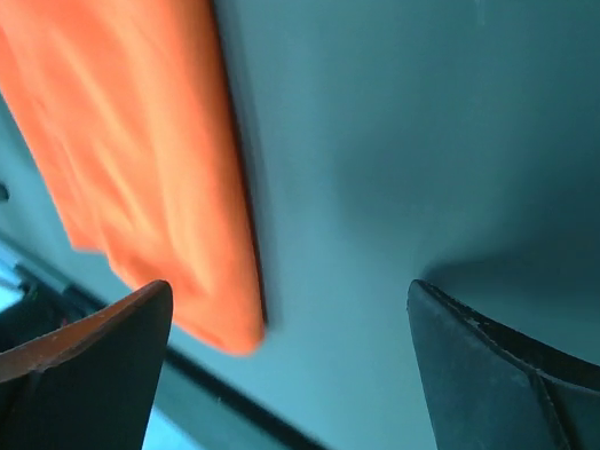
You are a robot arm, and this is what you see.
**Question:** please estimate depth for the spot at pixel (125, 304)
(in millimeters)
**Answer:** The camera is 115mm from the spot at pixel (125, 304).

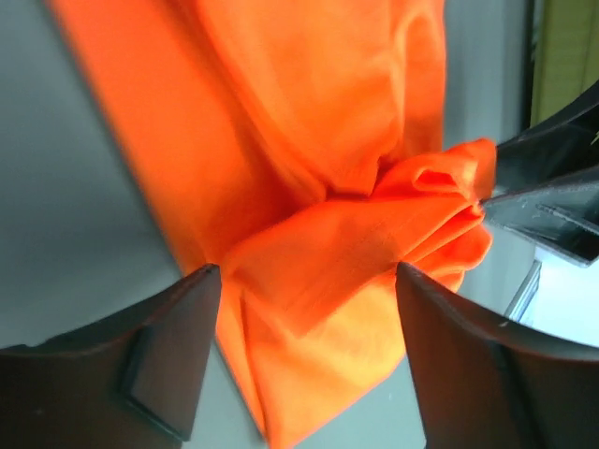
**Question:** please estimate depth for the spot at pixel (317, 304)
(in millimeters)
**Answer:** The camera is 155mm from the spot at pixel (317, 304).

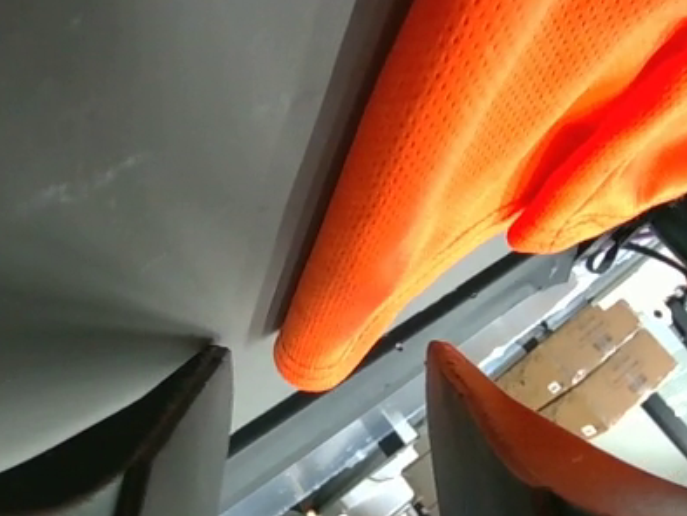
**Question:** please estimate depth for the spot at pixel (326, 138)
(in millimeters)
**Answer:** The camera is 101mm from the spot at pixel (326, 138).

